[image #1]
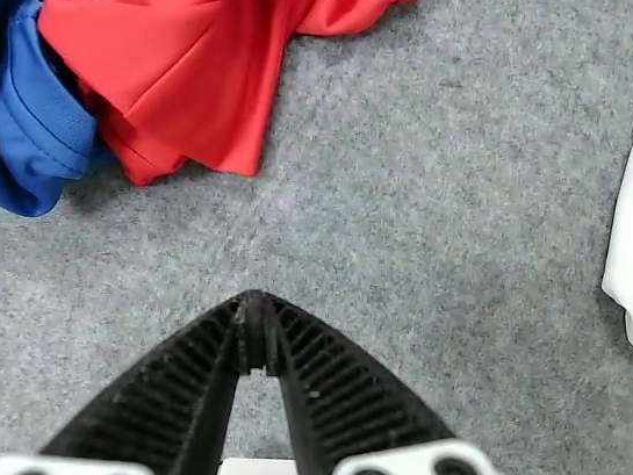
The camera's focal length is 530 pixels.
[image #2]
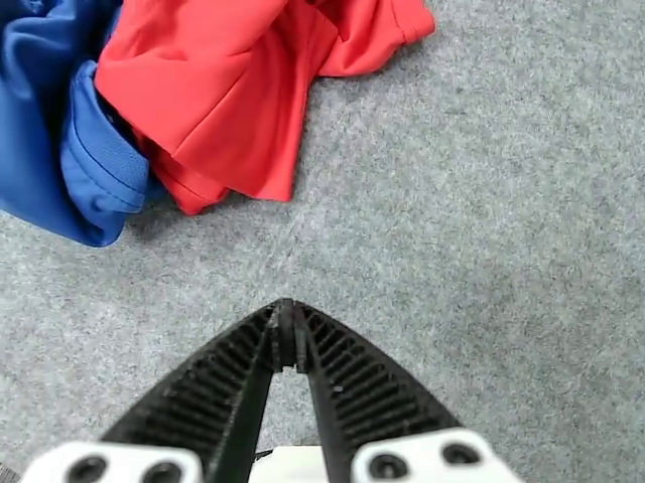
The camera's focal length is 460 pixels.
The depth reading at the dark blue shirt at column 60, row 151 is 22 centimeters.
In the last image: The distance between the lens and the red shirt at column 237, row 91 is 22 centimeters.
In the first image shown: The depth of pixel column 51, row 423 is 26 centimeters.
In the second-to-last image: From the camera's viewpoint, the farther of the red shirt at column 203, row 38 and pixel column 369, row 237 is pixel column 369, row 237.
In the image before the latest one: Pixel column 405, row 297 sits 27 centimeters from the camera.
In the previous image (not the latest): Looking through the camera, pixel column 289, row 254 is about 27 centimeters away.
